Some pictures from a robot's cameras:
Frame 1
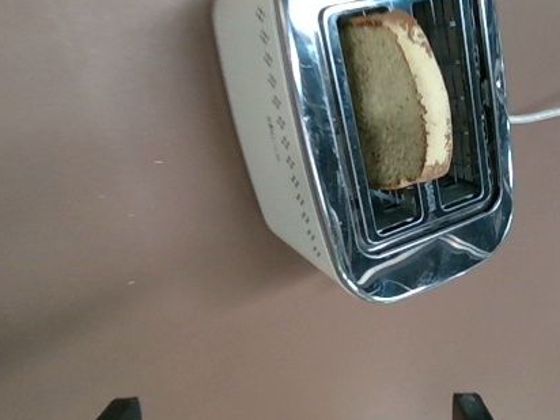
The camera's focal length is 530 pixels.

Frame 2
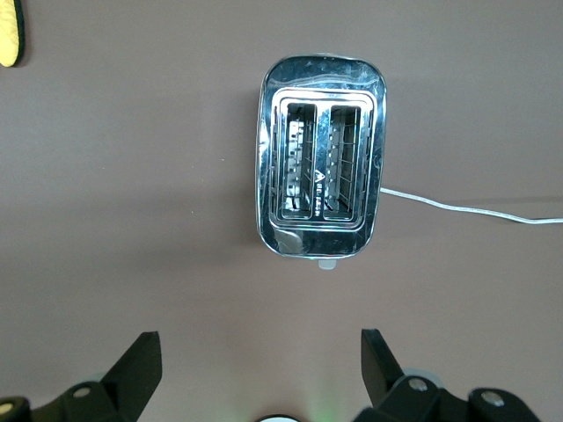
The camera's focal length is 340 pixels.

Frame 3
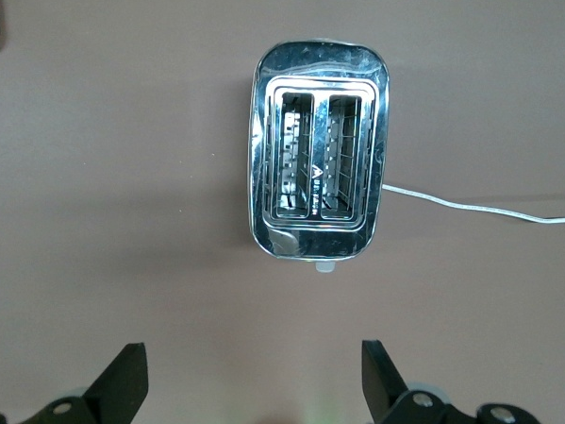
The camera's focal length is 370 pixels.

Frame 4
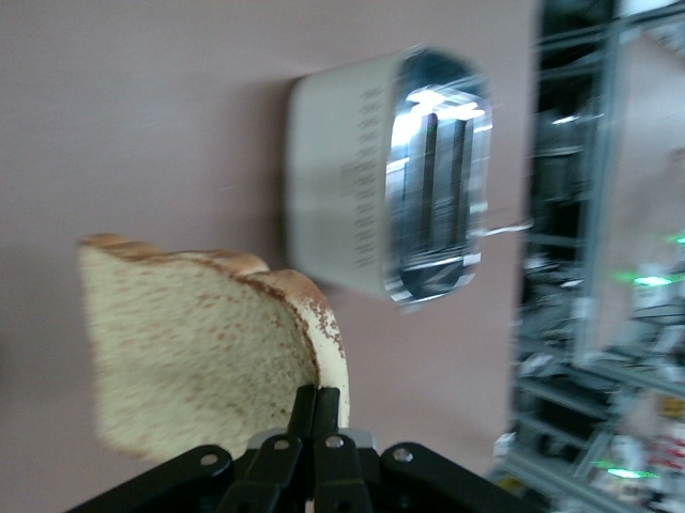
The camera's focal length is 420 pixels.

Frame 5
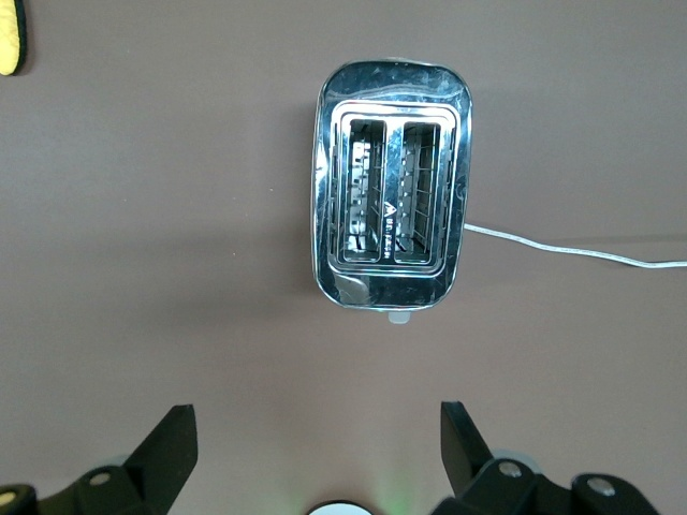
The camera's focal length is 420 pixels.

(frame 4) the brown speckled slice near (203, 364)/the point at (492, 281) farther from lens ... point at (492, 281)
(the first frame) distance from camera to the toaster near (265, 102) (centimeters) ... 35.6
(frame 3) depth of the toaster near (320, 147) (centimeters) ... 41.1
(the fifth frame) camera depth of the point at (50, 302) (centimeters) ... 61.4
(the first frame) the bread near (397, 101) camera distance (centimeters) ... 29.9
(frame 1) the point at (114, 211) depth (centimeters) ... 45.8
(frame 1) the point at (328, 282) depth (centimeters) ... 53.8
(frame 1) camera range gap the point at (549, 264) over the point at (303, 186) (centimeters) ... 30.4
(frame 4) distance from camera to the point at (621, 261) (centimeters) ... 164.3
